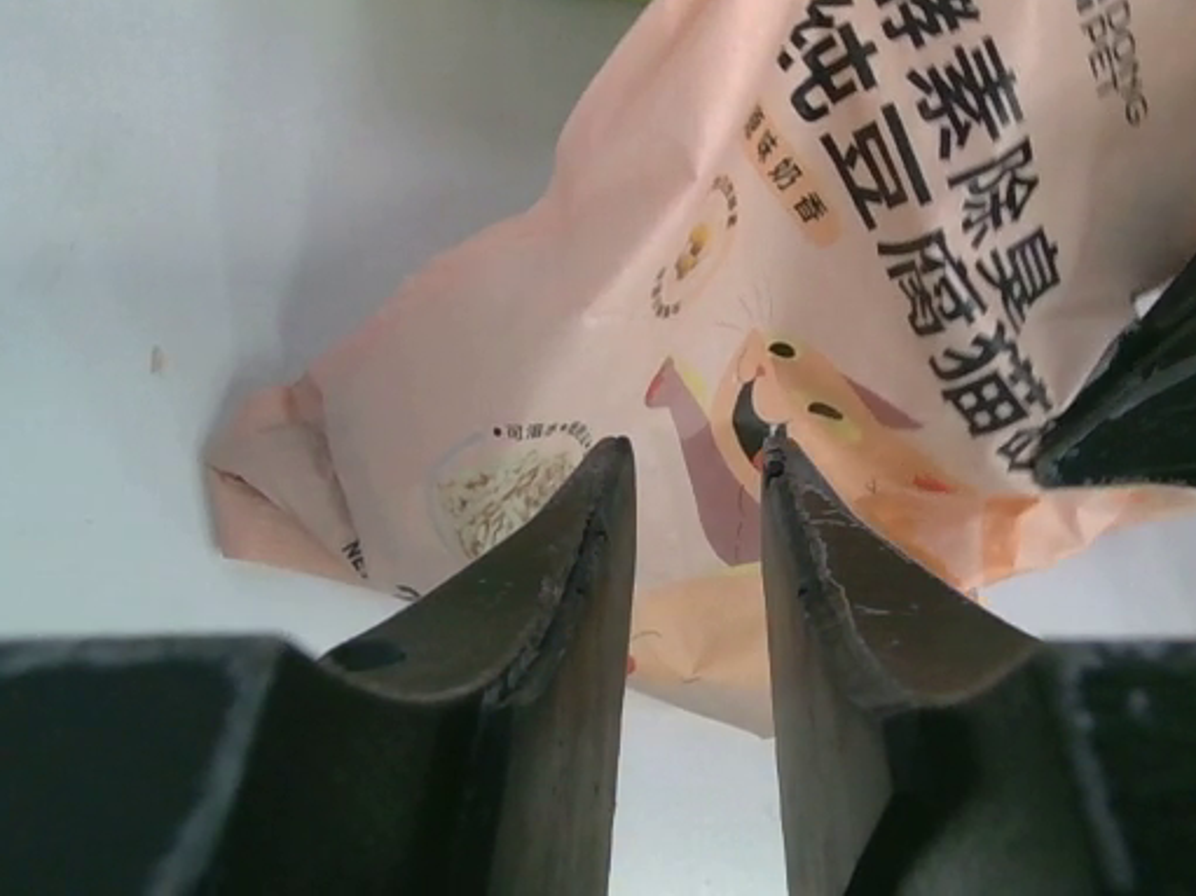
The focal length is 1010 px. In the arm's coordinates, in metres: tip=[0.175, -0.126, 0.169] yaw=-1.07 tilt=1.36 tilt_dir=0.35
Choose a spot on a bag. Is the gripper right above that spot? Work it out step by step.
Bag: at (904, 148)
Where the gripper would land: (358, 617)
Offset right in the picture ≈ 0.065 m
Offset up in the picture ≈ 0.088 m
Picture right, in the arm's axes = (cos(yaw), sin(yaw)) = (cos(-1.07), sin(-1.07)) = (0.480, -0.877)
Picture up, in the arm's axes = (-sin(yaw), cos(yaw)) = (0.877, 0.480)
Move = offset right × picture right + offset up × picture up = 0.065 × (0.480, -0.877) + 0.088 × (0.877, 0.480) = (0.108, -0.015) m
Goal = tip + move = (0.175, -0.126) + (0.108, -0.015) = (0.283, -0.141) m
Length of the move = √(0.108² + (-0.015)²) = 0.109 m
Lined up (within 0.02 m)? 0.109 ≥ 0.02, so no
